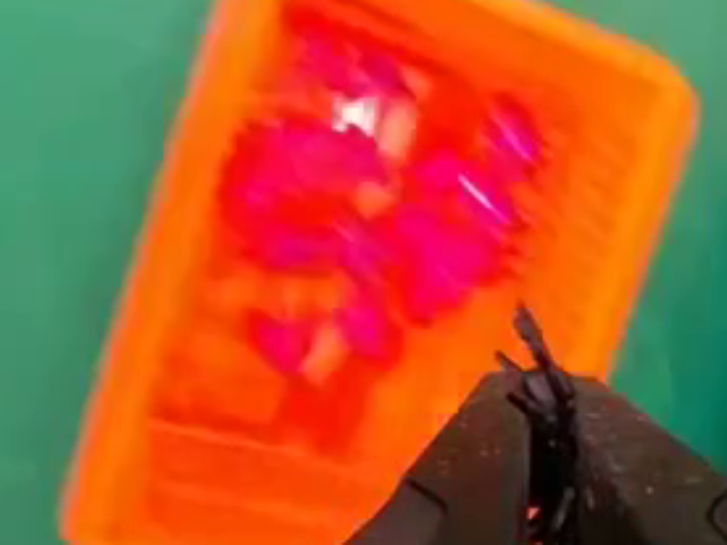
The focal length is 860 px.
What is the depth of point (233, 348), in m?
0.245
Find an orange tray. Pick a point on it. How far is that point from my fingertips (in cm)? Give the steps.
Where the fingertips would meet: at (544, 413), depth ≈ 11.0 cm
Orange tray: at (243, 456), depth ≈ 24.6 cm
Forward = object depth - fingertip depth = 24.6 - 11.0 = 13.6 cm
Right of the fingertips ≈ -7.4 cm
Down from the fingertips ≈ 3.7 cm
Total distance = √(forward² + right² + down²) = √(13.6² + (-7.4)² + 3.7²) = 15.9 cm
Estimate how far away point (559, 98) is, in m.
0.247
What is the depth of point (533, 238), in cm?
25.6
